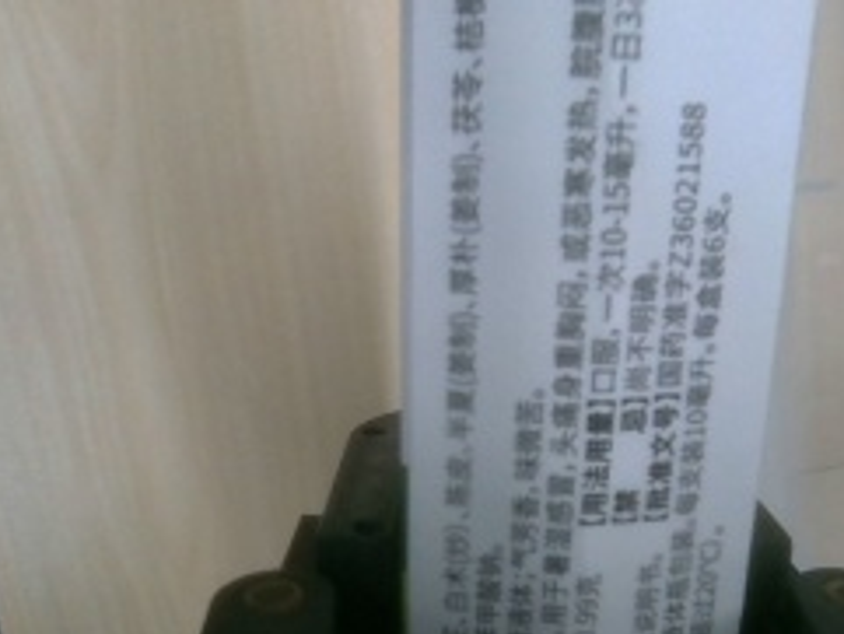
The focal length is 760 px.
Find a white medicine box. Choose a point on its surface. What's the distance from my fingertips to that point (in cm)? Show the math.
Where the fingertips would meet: pixel (507, 464), depth: about 11.2 cm
White medicine box: pixel (597, 264), depth: about 6.0 cm
Forward = object depth - fingertip depth = 6.0 - 11.2 = -5.2 cm
Right of the fingertips: about 0.3 cm
Down from the fingertips: about -1.9 cm
Total distance = sqrt(forward^2 + right^2 + down^2) = sqrt((-5.2)^2 + 0.3^2 + (-1.9)^2) = 5.5 cm
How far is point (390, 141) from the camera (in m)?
0.23
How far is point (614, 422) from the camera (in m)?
0.06
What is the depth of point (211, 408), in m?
0.24
